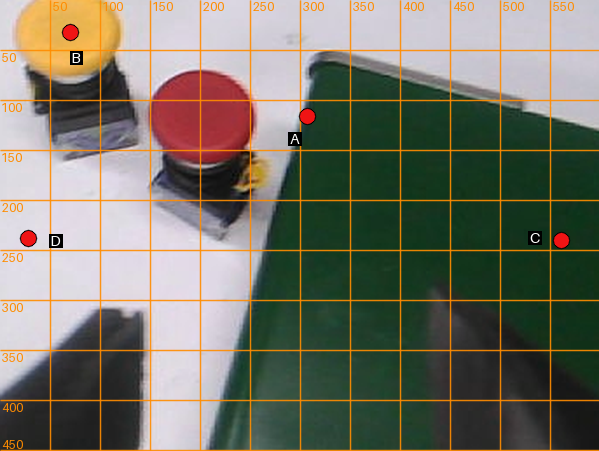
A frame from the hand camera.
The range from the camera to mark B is 30.9 centimetres.
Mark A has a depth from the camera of 31.3 centimetres.
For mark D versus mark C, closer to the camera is mark C.
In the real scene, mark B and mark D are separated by 9.4 centimetres, point to point.
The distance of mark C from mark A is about 9.9 centimetres.
